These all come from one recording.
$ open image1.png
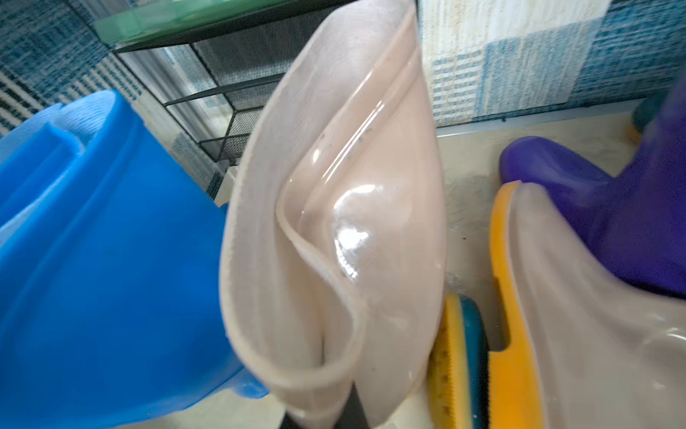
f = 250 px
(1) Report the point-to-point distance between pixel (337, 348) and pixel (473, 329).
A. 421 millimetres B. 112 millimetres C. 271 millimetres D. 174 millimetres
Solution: D. 174 millimetres
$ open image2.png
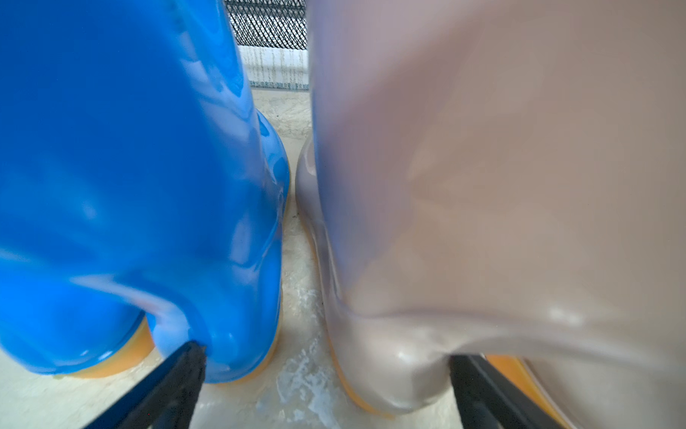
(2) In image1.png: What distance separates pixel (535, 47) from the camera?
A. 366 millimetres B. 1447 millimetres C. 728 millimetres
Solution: A. 366 millimetres
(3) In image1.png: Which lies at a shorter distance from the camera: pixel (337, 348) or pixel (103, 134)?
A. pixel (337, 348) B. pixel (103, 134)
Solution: A. pixel (337, 348)
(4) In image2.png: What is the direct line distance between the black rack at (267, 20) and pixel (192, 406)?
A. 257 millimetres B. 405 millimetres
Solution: B. 405 millimetres
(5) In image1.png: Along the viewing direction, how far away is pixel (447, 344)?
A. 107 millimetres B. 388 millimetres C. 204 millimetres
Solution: C. 204 millimetres
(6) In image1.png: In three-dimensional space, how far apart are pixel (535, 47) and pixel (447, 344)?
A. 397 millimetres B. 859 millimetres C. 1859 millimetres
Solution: A. 397 millimetres
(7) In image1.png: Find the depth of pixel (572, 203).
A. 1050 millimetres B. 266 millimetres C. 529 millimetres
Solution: B. 266 millimetres
